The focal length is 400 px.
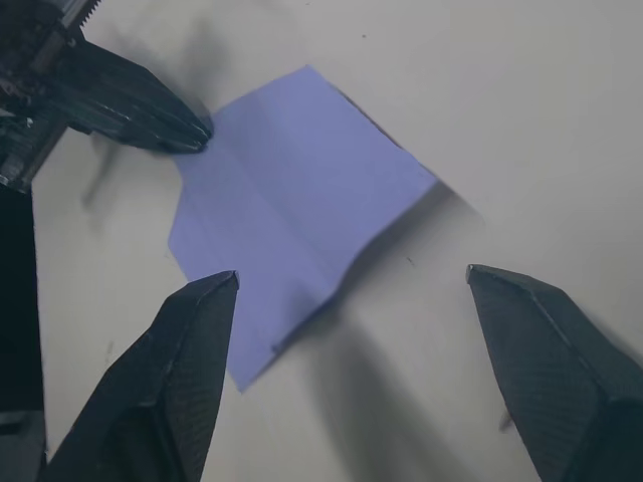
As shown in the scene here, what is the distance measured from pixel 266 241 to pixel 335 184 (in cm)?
3.2

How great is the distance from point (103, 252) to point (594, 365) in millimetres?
205

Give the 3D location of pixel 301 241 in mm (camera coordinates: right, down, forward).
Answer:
(-7, 1, 133)

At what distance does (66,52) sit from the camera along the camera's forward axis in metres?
0.166

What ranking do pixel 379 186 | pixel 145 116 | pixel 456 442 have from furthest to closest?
pixel 145 116, pixel 379 186, pixel 456 442

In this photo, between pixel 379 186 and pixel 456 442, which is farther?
pixel 379 186

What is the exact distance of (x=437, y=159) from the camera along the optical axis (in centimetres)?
12.0

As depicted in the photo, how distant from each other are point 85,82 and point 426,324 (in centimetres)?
16.7

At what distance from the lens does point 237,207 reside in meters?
0.156

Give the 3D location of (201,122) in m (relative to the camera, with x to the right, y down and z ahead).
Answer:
(-0.053, -0.052, 0.174)

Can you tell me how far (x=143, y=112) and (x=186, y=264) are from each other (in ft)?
0.220

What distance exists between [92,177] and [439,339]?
0.211 m

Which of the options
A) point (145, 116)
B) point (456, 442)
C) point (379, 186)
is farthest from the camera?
point (145, 116)

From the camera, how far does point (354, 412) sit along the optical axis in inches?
4.32

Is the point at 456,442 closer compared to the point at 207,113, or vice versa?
the point at 456,442

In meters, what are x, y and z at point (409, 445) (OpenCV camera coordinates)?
(0.023, 0.053, 0.100)

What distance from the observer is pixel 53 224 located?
0.752ft

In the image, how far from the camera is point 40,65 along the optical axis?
16.0cm

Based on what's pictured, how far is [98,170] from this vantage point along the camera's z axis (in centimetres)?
22.3

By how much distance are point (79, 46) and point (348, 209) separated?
0.142 meters

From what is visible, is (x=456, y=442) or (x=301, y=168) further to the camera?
(x=301, y=168)

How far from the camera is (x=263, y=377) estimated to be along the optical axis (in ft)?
0.412

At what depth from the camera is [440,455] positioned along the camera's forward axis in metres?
0.096
